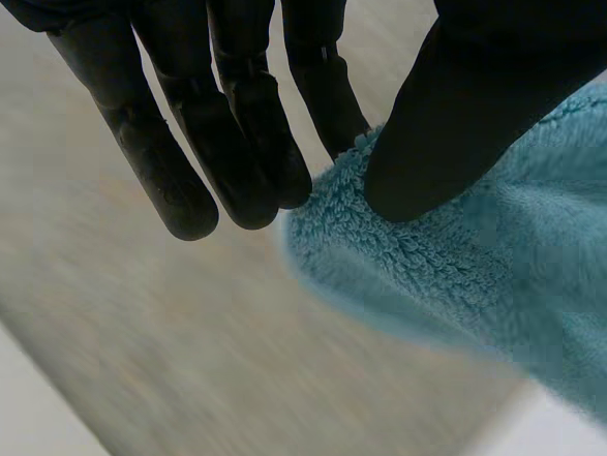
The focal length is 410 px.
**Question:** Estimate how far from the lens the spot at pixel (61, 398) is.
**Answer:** Close to 50.6 centimetres.

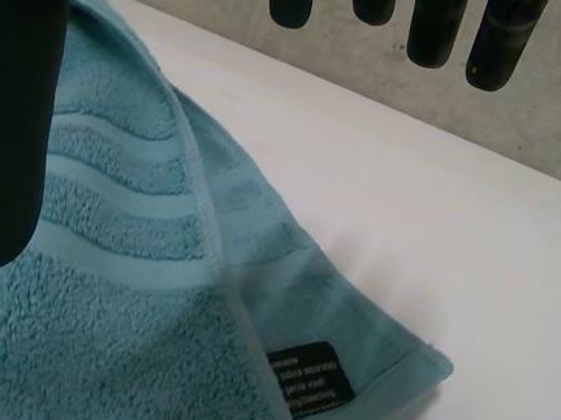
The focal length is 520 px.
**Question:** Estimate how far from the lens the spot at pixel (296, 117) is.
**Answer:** Close to 58.5 centimetres.

